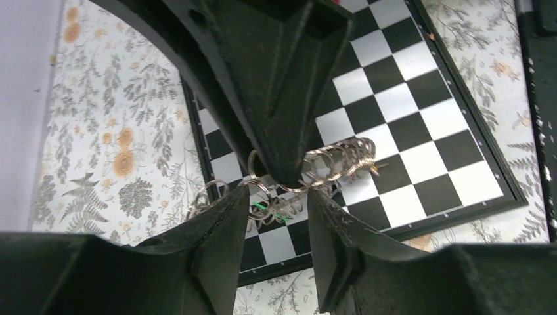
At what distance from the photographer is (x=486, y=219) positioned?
0.932 feet

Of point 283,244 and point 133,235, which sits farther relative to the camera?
point 133,235

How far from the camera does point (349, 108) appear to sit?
1.056ft

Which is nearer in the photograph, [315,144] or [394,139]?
[394,139]

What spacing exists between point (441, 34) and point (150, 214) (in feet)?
1.454

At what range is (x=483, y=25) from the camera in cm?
31.4

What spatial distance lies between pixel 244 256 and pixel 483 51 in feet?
1.169

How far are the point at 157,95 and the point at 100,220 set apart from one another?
0.210 m

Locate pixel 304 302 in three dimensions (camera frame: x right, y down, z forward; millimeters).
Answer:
(28, 164, 323)

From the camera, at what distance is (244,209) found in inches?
5.26

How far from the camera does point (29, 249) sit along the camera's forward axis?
3.3cm

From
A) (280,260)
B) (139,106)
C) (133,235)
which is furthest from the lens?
(139,106)

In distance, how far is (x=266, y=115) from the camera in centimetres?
11.7

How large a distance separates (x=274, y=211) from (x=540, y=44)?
0.334 m

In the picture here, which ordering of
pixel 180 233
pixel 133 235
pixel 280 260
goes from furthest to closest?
1. pixel 133 235
2. pixel 280 260
3. pixel 180 233

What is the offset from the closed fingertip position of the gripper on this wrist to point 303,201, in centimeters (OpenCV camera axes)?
(2.9, 2.7, 17.2)

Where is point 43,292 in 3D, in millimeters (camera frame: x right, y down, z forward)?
(-25, 14, 30)

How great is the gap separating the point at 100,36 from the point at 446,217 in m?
0.597

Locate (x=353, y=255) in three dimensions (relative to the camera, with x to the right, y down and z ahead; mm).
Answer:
(17, 22, 66)

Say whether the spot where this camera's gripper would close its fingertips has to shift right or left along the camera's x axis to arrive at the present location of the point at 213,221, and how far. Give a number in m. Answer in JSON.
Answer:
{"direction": "left", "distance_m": 0.020}

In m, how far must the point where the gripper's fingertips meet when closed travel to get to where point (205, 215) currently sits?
0.054

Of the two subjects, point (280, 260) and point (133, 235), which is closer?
point (280, 260)

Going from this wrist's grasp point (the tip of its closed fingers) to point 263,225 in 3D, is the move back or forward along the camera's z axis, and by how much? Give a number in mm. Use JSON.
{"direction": "forward", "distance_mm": 181}

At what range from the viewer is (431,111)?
29.7cm

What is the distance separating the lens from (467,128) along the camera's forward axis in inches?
11.19

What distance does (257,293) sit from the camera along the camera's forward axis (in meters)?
0.340

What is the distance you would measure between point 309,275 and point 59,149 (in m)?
0.464
